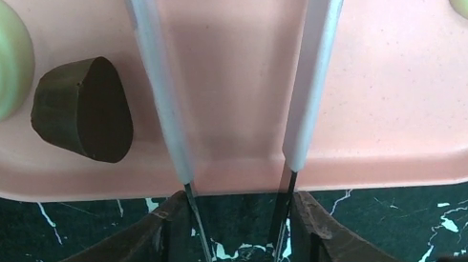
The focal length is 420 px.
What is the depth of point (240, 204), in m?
0.176
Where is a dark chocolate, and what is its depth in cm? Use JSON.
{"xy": [81, 112], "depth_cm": 11.3}
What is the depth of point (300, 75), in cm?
14.0
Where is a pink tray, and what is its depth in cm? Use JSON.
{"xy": [443, 90], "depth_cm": 15.6}
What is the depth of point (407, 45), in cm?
14.3
